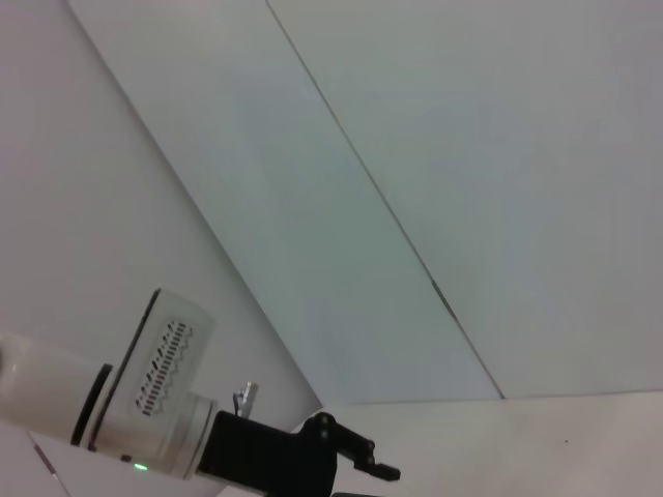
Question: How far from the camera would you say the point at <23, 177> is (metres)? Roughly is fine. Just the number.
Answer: 0.87

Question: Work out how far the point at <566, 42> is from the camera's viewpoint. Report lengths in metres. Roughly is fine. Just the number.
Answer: 0.44

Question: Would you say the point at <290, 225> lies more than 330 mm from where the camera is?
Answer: Yes.

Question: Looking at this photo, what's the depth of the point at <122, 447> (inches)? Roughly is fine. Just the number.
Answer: 14

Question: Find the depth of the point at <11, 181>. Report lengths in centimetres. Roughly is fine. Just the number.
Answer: 86

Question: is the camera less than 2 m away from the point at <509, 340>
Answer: Yes.

